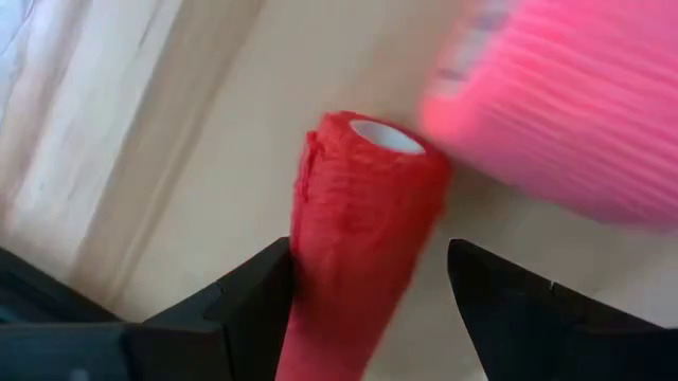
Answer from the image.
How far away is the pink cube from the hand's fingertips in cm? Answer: It's 6.6 centimetres.
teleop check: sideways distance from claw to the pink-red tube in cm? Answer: It comes to 0.5 centimetres to the left.
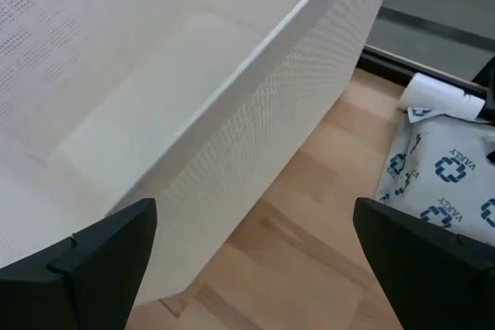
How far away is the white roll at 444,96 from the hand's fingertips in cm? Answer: It's 29.5 centimetres.
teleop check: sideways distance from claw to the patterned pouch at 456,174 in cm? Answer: It comes to 18.8 centimetres to the right.
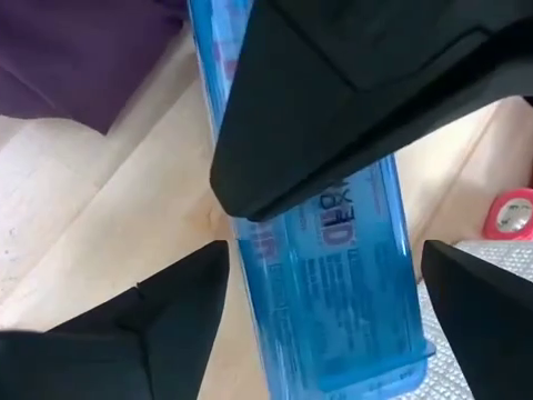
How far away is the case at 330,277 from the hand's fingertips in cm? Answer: It's 0.8 centimetres.
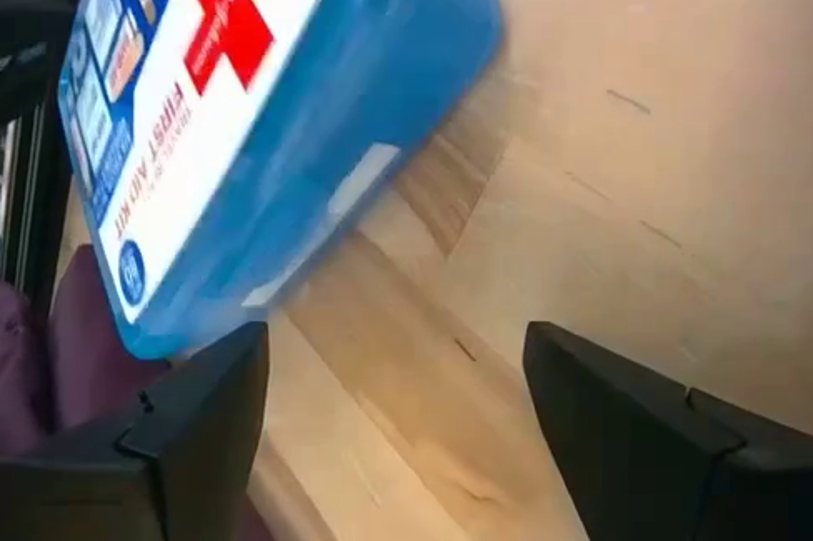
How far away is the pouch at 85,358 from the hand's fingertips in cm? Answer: It's 18.2 centimetres.
